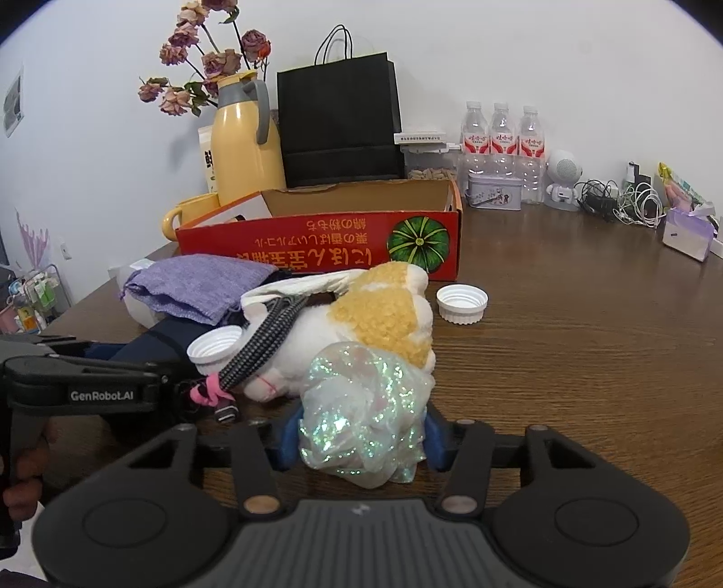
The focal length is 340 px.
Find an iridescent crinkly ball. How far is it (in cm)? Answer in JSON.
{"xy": [362, 407], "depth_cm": 11.1}
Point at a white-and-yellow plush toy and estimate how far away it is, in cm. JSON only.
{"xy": [384, 317], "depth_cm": 17.1}
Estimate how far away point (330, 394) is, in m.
0.116
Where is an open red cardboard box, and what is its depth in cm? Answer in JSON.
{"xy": [316, 244], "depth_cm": 32.8}
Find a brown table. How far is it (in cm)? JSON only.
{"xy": [588, 362], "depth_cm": 20.4}
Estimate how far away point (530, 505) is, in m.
0.051
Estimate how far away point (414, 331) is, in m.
0.172
